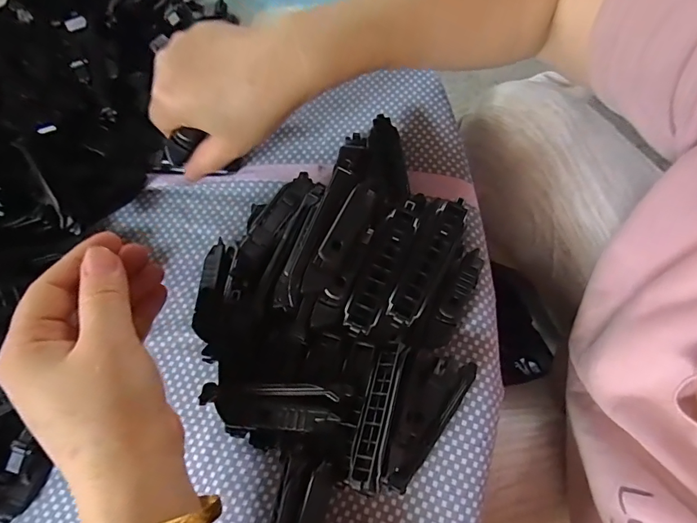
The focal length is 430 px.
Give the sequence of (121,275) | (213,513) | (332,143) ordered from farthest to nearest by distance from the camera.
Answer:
1. (332,143)
2. (121,275)
3. (213,513)

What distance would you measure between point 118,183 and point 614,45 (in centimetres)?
34.0

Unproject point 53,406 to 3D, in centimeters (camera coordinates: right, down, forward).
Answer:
(-11.6, 5.7, 18.1)

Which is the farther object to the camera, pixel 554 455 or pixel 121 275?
pixel 554 455

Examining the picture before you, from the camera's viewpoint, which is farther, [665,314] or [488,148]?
[488,148]

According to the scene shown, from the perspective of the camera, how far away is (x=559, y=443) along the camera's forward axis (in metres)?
0.336

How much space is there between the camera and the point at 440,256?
238 mm

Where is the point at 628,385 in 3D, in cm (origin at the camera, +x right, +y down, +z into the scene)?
(17.4, 7.7, 25.1)

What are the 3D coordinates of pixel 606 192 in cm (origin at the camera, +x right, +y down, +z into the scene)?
(22.5, -6.0, 35.4)

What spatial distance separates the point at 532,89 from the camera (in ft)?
1.163

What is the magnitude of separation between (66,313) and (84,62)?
0.682 feet

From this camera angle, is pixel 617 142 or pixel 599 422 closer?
pixel 599 422

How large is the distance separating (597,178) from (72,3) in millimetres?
441

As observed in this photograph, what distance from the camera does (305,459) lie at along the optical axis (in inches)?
8.61

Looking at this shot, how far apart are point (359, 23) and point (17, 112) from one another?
10.26 inches

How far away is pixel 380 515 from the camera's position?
23.6 centimetres

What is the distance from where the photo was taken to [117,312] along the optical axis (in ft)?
0.677

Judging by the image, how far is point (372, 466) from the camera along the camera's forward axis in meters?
0.207

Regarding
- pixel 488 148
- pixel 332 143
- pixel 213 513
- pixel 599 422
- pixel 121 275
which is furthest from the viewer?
pixel 488 148

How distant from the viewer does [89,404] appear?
18.0 cm

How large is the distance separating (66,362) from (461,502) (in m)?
0.205

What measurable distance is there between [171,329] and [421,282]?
167 millimetres

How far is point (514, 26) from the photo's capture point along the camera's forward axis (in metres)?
0.277
